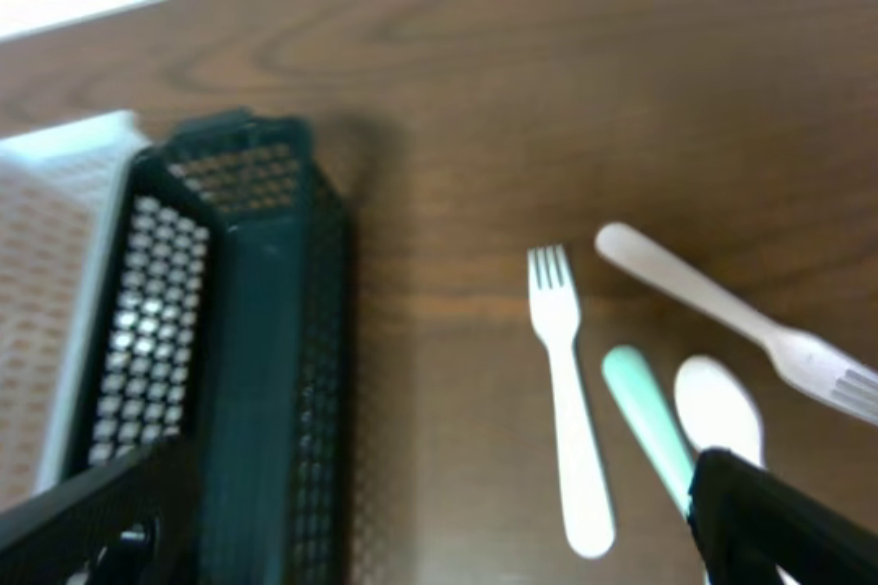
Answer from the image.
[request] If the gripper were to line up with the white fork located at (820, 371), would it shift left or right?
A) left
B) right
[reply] B) right
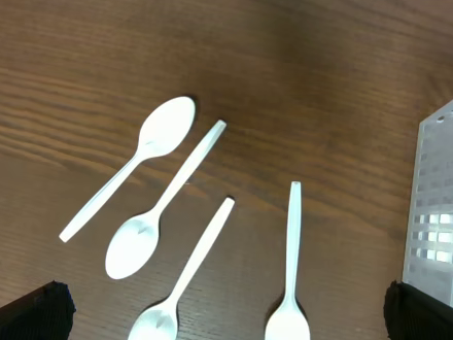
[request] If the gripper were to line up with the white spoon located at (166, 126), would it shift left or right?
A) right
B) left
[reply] B) left
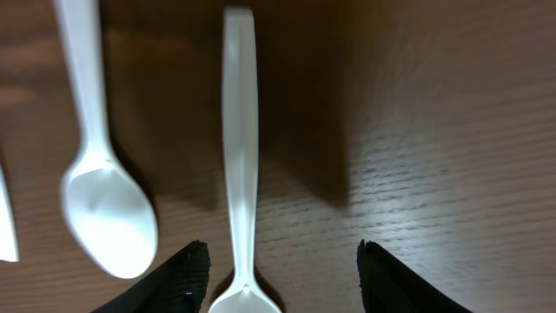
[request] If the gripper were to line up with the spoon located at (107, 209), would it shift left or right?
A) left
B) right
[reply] A) left
